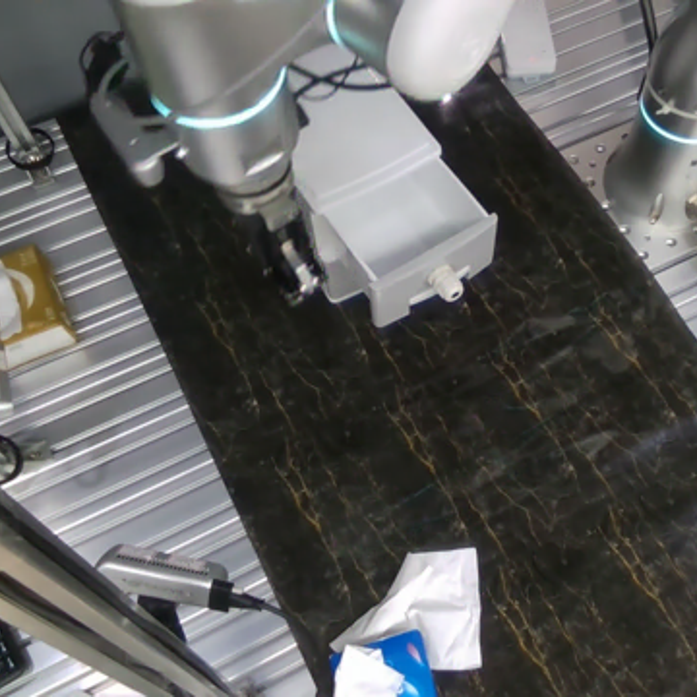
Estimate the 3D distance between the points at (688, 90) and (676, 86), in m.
0.015
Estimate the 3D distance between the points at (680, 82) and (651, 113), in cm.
7.6
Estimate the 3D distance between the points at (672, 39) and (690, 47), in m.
0.031
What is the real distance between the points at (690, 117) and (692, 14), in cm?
13.0
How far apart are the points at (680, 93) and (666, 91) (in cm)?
1.9
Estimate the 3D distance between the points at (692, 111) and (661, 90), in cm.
4.4
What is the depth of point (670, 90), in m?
1.030
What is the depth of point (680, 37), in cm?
98.1
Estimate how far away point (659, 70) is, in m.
1.035
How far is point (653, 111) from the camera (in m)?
1.078
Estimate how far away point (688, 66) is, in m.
0.990
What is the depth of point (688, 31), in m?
0.965
